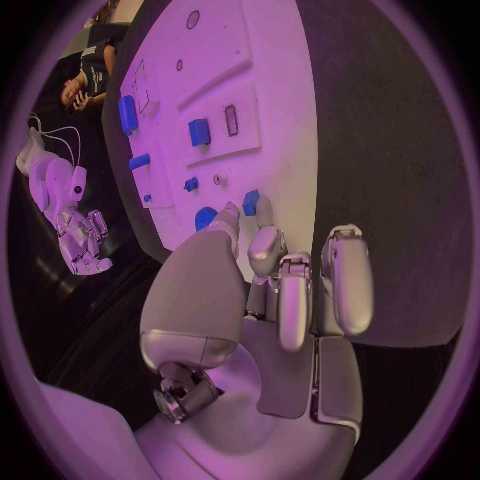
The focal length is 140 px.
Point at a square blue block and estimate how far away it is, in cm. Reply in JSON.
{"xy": [199, 129], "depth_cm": 12.2}
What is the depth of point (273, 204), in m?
0.143
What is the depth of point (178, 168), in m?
0.193
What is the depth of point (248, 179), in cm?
14.5
